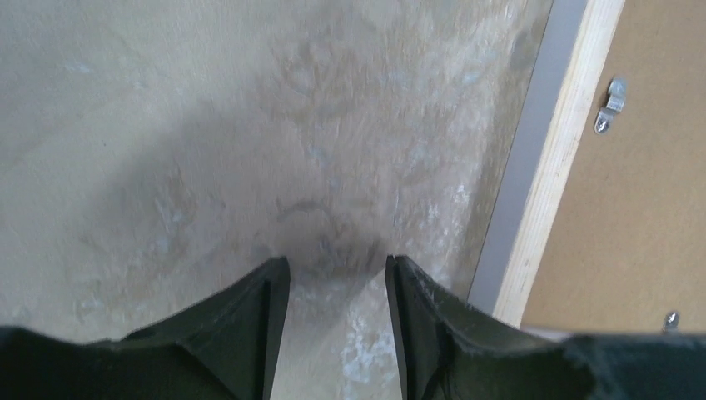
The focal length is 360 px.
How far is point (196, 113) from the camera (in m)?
0.134
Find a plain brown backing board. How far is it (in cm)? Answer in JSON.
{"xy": [621, 274], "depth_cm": 18.0}
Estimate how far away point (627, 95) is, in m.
0.158
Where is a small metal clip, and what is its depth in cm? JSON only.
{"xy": [609, 112], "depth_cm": 15.9}
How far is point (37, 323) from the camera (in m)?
0.143
